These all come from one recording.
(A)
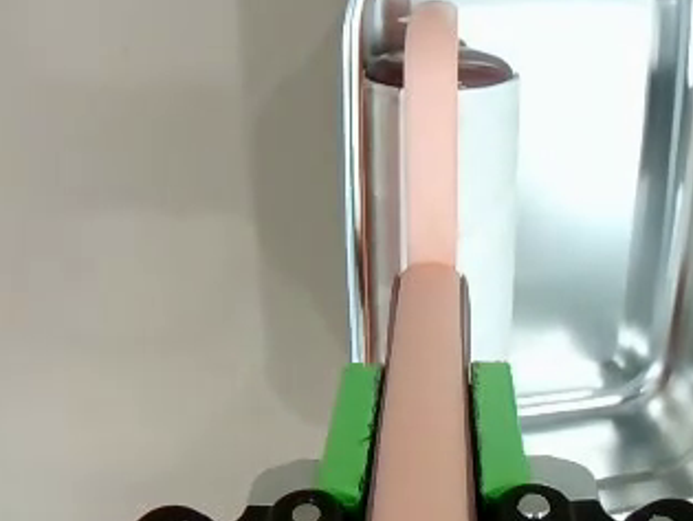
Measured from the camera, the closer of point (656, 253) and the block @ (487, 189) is the block @ (487, 189).
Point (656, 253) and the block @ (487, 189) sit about 3.8 inches from each other.
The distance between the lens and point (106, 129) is 9.3 inches.
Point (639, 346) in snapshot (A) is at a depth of 10.9 inches.
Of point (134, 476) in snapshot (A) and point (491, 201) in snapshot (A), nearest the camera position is point (491, 201) in snapshot (A).
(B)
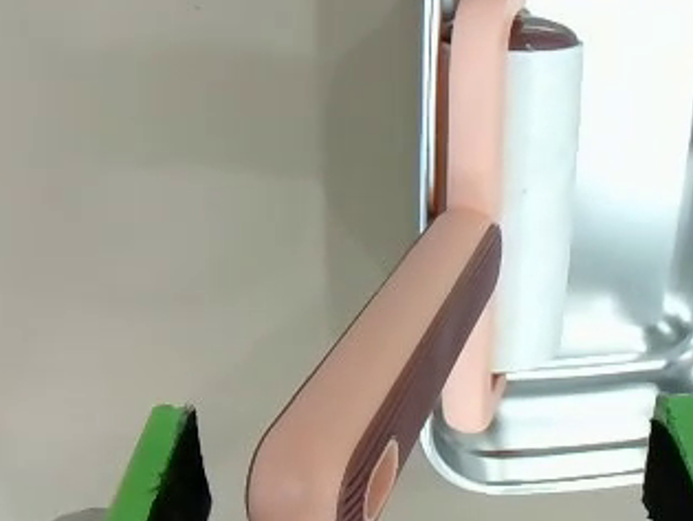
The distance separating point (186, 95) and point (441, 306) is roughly 5.0 inches.
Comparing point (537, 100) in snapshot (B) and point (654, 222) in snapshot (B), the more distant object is point (654, 222) in snapshot (B).
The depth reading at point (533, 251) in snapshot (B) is 8.6 inches.
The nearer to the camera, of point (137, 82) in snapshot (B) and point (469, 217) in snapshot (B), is point (469, 217) in snapshot (B).
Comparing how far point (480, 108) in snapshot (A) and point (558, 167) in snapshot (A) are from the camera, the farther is point (558, 167) in snapshot (A).
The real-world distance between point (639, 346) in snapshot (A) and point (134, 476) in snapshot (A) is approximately 7.6 inches.
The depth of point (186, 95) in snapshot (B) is 9.8 inches.
